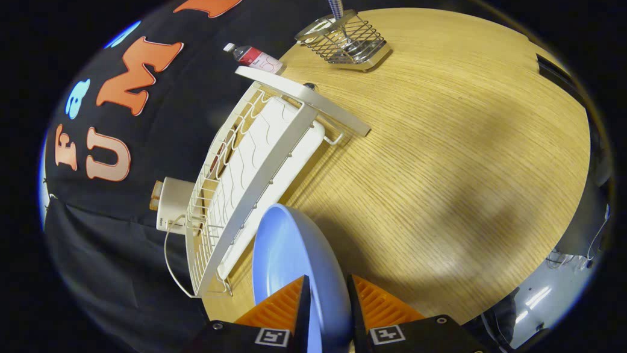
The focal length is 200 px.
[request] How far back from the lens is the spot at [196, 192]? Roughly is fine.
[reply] around 16 inches
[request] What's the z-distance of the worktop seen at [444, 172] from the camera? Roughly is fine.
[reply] around 5 inches
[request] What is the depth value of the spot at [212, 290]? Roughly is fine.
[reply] around 14 inches
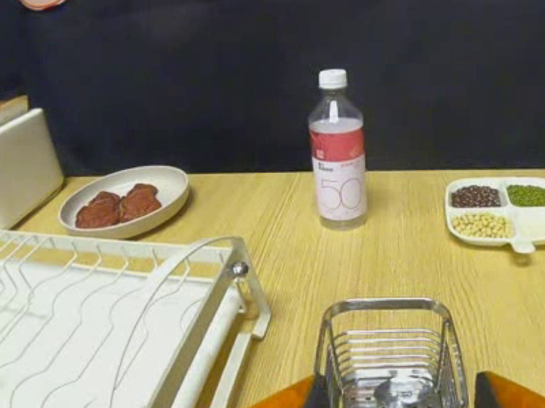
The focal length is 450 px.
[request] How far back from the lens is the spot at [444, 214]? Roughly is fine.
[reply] around 19 inches
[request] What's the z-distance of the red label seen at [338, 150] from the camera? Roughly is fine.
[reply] around 17 inches
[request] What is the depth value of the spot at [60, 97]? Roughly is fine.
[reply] around 33 inches
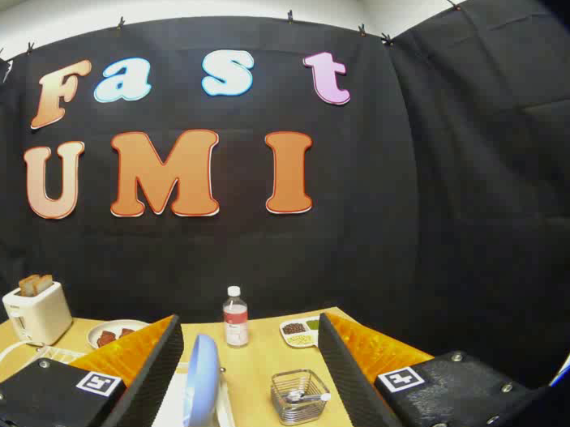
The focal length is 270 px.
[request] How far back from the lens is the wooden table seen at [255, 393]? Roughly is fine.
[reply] around 15 inches
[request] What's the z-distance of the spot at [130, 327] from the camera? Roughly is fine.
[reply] around 23 inches
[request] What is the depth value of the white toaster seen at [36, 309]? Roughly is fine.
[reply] around 14 inches
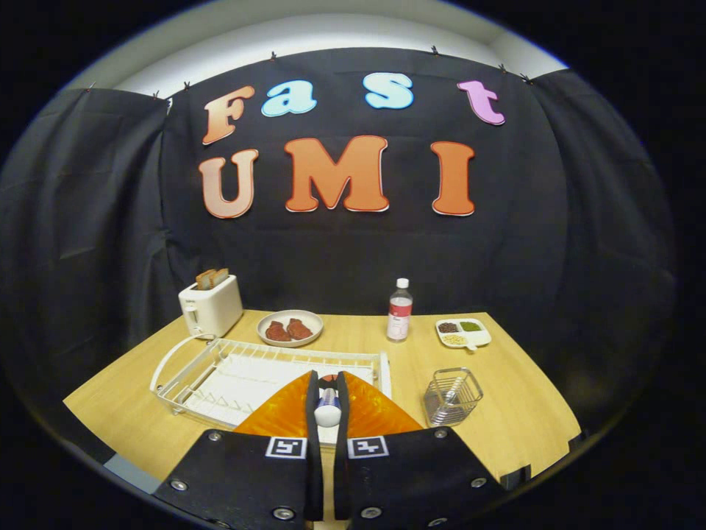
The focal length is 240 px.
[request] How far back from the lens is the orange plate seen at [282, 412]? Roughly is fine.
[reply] around 3 inches
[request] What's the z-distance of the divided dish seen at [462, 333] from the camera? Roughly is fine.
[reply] around 24 inches
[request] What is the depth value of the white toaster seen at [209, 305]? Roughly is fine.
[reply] around 21 inches
